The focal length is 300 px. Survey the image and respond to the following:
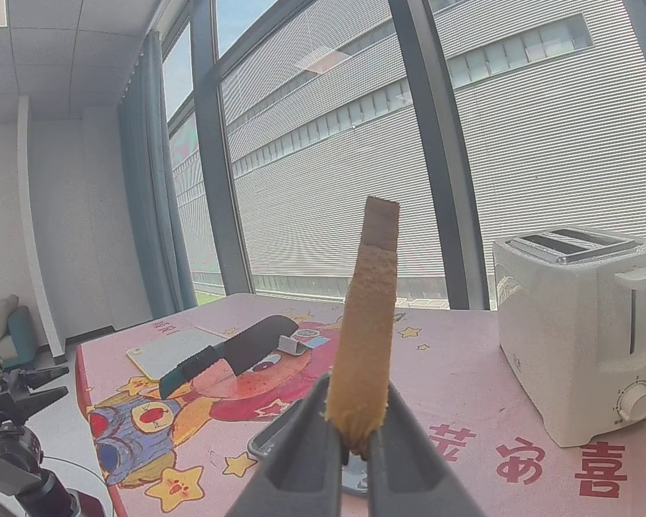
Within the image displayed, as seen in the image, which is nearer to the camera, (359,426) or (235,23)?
(359,426)

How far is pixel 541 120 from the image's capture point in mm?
596

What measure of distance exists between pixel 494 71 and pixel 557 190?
14.52 inches

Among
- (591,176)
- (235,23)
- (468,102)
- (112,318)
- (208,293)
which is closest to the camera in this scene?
(591,176)

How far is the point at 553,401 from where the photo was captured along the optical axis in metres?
0.208

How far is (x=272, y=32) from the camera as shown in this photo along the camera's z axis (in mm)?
1240

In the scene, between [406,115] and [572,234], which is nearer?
[572,234]

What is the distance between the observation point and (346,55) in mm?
984

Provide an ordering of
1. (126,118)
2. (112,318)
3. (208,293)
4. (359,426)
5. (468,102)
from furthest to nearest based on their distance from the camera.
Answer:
(112,318)
(126,118)
(208,293)
(468,102)
(359,426)

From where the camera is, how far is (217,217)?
1.818 m

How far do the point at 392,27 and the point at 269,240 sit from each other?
1195mm

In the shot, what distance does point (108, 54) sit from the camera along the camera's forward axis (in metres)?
2.083

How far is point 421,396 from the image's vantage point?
1.116 feet

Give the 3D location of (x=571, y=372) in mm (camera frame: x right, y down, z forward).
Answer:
(190, 96, 184)

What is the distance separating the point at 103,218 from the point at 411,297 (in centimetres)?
354.3

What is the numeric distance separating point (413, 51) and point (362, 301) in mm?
917

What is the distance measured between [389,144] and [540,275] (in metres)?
0.832

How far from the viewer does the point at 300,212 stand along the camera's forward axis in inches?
55.02

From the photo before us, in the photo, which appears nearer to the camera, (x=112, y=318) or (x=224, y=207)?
(x=224, y=207)

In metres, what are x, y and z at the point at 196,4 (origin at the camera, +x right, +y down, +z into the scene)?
(-0.936, -1.710, 1.576)

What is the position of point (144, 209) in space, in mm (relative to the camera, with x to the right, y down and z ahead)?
(-1544, -389, 2396)

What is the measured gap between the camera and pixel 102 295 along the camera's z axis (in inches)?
121.91

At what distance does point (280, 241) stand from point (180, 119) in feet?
4.891
